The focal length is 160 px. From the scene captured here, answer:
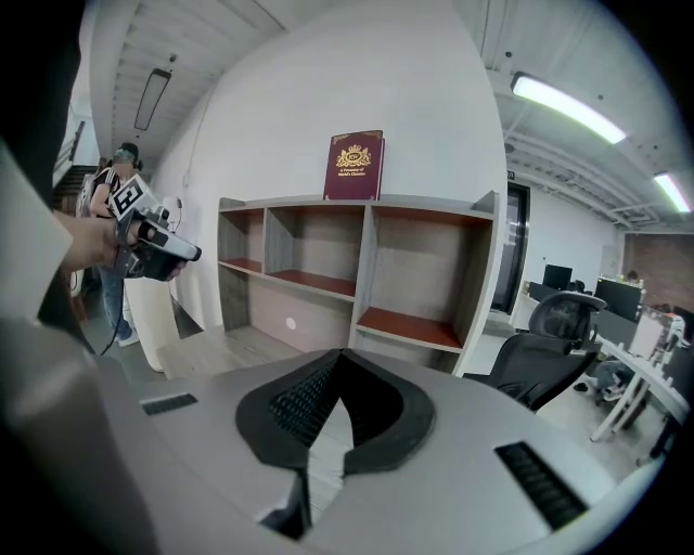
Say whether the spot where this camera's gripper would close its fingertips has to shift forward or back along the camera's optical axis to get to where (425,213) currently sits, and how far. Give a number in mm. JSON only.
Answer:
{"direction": "forward", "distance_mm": 208}

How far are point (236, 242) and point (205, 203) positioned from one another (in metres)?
0.546

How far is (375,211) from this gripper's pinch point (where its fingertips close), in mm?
331

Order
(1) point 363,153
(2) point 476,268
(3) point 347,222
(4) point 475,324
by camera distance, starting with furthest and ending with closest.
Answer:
(3) point 347,222
(1) point 363,153
(2) point 476,268
(4) point 475,324

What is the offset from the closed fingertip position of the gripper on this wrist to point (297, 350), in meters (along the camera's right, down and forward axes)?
(-0.187, 0.274, 0.529)

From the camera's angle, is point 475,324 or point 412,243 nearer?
point 475,324

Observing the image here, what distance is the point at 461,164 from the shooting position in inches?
13.04

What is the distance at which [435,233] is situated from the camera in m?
0.394

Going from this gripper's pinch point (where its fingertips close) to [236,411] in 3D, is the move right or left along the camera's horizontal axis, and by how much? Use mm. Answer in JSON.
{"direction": "left", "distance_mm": 28}

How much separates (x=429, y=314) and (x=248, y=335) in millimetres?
748

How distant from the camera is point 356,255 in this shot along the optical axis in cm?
49.2

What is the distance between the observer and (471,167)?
323mm

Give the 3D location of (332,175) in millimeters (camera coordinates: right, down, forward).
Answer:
(-33, -278, 424)

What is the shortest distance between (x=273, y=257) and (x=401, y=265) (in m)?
0.395

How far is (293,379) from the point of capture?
63 mm

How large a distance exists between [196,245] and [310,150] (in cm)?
106.4

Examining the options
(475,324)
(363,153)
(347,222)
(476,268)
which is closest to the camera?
(475,324)

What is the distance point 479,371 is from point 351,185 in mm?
707

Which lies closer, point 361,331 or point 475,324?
point 475,324

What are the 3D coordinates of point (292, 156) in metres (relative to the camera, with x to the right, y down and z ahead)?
(-0.194, -0.439, 0.527)

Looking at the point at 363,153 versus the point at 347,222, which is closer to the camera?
the point at 363,153

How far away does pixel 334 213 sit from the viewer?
1.553 ft

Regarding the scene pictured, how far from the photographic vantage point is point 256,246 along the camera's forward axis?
665mm

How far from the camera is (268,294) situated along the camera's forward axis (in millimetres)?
673

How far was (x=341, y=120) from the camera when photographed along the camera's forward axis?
17.18 inches

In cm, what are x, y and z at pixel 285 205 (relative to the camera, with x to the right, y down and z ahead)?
(-15.7, -18.2, 41.0)

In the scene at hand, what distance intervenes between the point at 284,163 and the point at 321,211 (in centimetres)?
29.7
